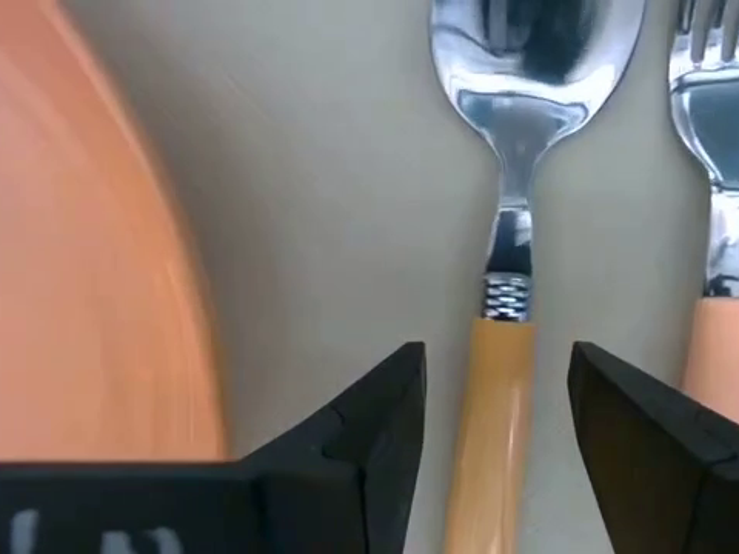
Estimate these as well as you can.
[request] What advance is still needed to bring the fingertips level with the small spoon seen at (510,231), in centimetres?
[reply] 1.6cm
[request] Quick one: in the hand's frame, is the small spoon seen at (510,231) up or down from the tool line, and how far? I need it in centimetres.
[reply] 2.6cm up
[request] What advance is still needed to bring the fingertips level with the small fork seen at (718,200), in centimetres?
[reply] 1.7cm
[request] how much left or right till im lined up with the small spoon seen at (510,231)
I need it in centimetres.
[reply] 0.5cm to the right
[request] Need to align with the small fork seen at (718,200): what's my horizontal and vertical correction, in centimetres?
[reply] 5.2cm to the right, then 3.3cm up
